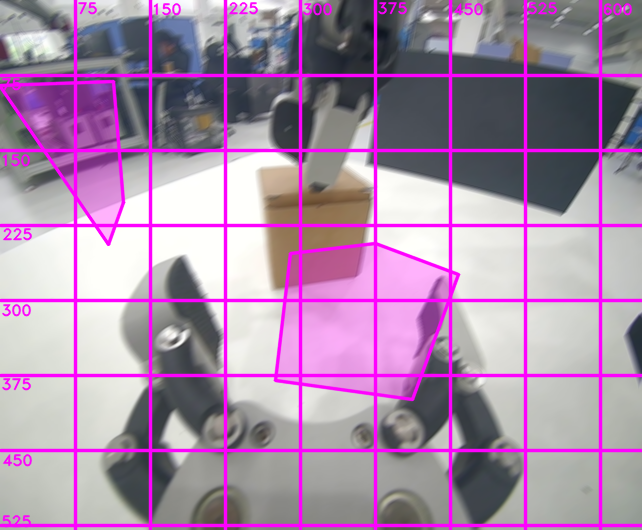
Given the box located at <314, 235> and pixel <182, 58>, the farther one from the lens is pixel <182, 58>.
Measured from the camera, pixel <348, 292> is 8.7 in away.
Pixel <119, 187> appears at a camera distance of 78.1 in.
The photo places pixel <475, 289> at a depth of 8.8 in.
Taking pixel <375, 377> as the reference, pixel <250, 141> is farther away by 119.6 in.
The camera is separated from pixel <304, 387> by 6.1 in.
